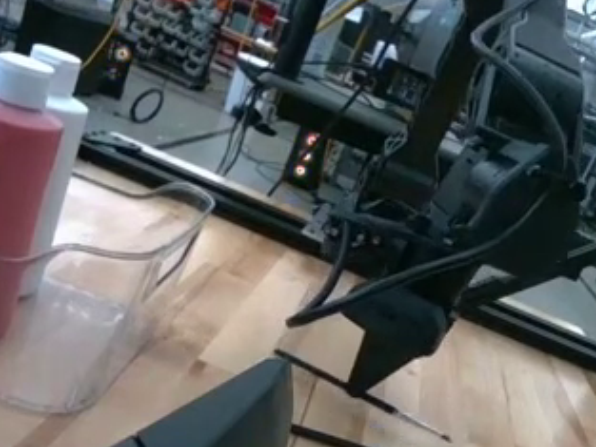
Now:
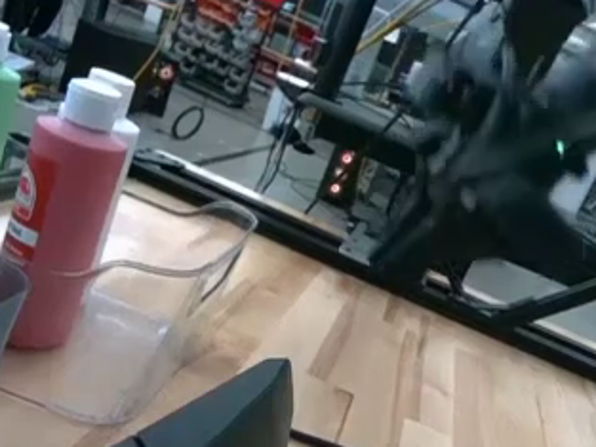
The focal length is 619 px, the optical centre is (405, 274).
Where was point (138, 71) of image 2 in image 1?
[92, 52]
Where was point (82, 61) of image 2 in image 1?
[29, 41]
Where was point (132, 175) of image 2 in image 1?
[84, 158]
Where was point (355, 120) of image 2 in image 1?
[315, 100]
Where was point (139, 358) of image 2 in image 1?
[95, 345]
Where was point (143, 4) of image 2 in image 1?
out of view
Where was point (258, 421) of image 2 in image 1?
on the gripper
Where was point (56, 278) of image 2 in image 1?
out of view
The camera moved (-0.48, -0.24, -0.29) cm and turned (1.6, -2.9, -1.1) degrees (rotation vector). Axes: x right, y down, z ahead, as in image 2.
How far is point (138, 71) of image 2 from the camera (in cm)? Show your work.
Match in image 1: (92, 52)
Lens distortion: small
Without the rotation = (92, 52) rotated by (-1.6, 2.9, 1.1) degrees = (137, 71)
Disparity in x = 137 - 138 = -1 px, too small to triangulate
Depth by eye ≈ 364.4 cm
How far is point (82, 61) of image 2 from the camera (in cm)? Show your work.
Match in image 1: (29, 41)
Lens distortion: small
Without the rotation = (29, 41) rotated by (-1.6, 2.9, 1.1) degrees = (78, 60)
Disparity in x = 78 - 82 = -4 px, too small to triangulate
Depth by eye ≈ 363.3 cm
